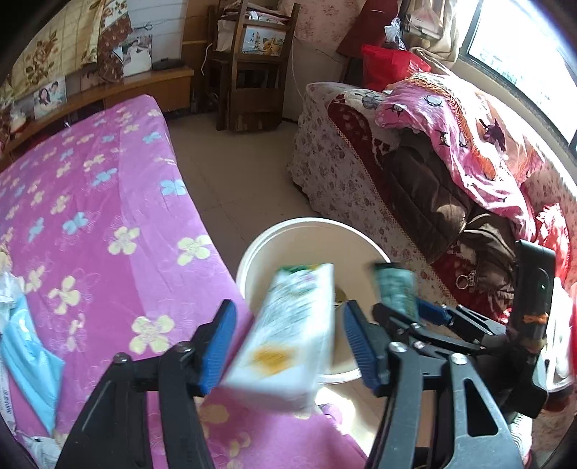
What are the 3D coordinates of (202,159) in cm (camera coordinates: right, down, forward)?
(-43.2, -44.5, 98.9)

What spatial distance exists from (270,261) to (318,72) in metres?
1.38

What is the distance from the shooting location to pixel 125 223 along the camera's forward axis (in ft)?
0.65

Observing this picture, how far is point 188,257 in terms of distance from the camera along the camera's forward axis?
194 mm

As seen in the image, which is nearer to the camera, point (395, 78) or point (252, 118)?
point (395, 78)

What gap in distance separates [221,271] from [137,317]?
8.9 centimetres

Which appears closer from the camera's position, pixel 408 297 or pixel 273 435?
pixel 273 435

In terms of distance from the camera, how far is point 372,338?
77mm

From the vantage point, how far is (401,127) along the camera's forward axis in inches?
16.40

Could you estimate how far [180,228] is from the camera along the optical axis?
0.21 m

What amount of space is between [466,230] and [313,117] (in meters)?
0.60

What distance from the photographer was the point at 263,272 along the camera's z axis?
39.2 centimetres

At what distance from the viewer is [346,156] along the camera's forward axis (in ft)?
2.04

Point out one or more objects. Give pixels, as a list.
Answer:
- pink flowered bedspread [90,217]
- milk carton [289,327]

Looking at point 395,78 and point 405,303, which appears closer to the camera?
point 405,303

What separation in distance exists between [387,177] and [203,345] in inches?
21.40

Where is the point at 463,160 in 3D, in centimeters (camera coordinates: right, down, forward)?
(45.0, -22.3, 40.0)

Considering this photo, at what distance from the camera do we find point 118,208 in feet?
0.67
